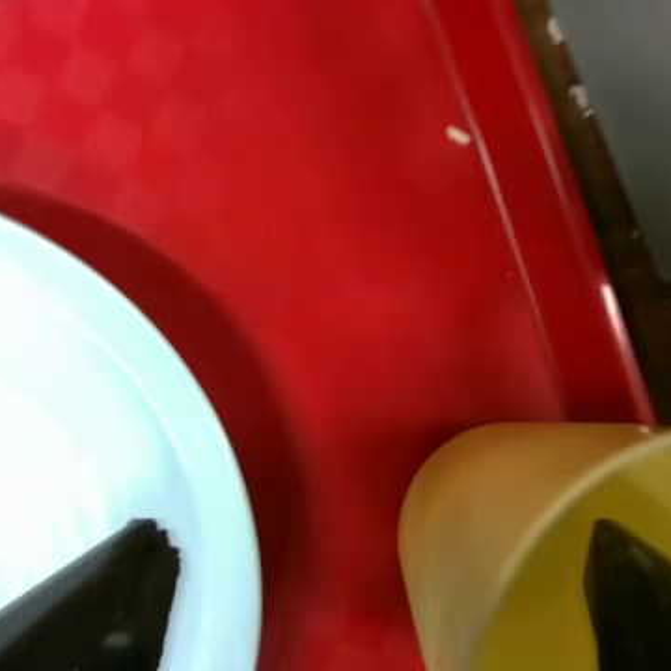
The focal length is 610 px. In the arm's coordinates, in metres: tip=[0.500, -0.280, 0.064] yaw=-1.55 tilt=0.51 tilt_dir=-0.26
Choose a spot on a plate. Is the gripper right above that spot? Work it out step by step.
Plate: pixel (0, 422)
Going straight down, the gripper lands at: (340, 473)
Gap right in the picture ≈ -0.082 m
Gap up in the picture ≈ 0.014 m
Picture right, in the arm's axes = (cos(yaw), sin(yaw)) = (cos(-1.55), sin(-1.55)) = (0.021, -1.000)
Picture up, in the arm's axes = (-sin(yaw), cos(yaw)) = (1.000, 0.021)
Move = gap right · picture right + gap up · picture up = -0.082 · (0.021, -1.000) + 0.014 · (1.000, 0.021) = (0.012, 0.082) m
New position = tip + move = (0.500, -0.280) + (0.012, 0.082) = (0.512, -0.198) m
Length of the move = √(0.012² + 0.082²) = 0.083 m
Lined up (within 0.02 m)? 0.083 ≥ 0.02, so no
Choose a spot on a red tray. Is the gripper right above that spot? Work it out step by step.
Red tray: pixel (353, 254)
Going straight down, the gripper lands at: (340, 473)
Gap right in the picture ≈ 0.002 m
Gap up in the picture ≈ 0.058 m
Picture right, in the arm's axes = (cos(yaw), sin(yaw)) = (cos(-1.55), sin(-1.55)) = (0.021, -1.000)
Picture up, in the arm's axes = (-sin(yaw), cos(yaw)) = (1.000, 0.021)
Move = gap right · picture right + gap up · picture up = 0.002 · (0.021, -1.000) + 0.058 · (1.000, 0.021) = (0.058, -0.001) m
New position = tip + move = (0.500, -0.280) + (0.058, -0.001) = (0.558, -0.281) m
Length of the move = √(0.058² + (-0.001)²) = 0.058 m
Lined up (within 0.02 m)? 0.058 ≥ 0.02, so no
